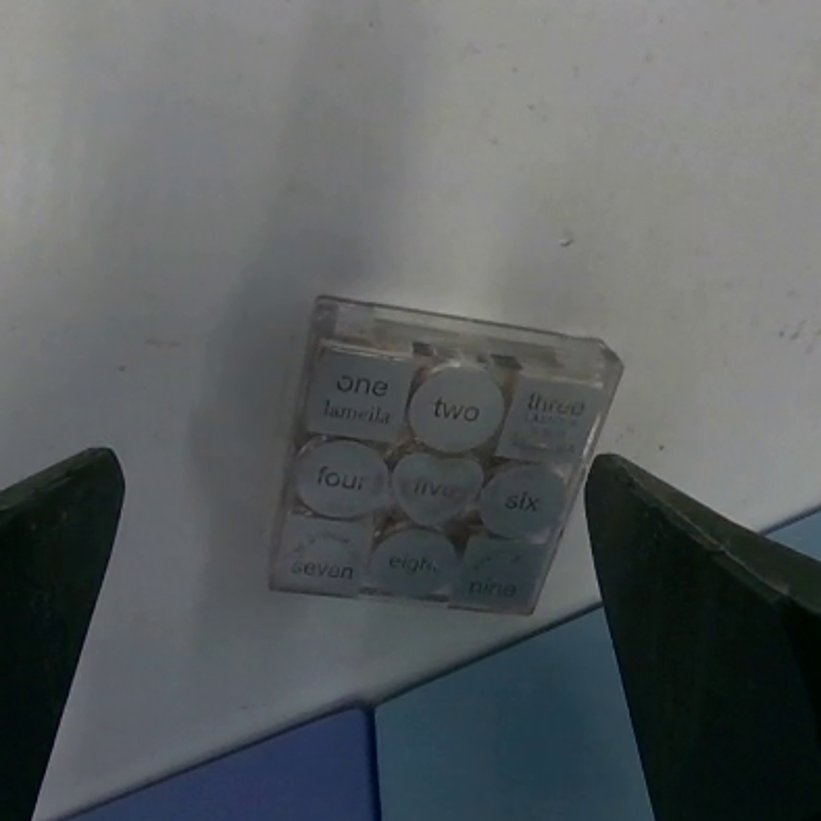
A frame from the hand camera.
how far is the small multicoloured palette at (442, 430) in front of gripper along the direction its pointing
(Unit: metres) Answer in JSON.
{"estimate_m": 0.021}
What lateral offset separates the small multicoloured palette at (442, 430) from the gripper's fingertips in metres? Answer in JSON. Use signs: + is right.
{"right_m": 0.019}
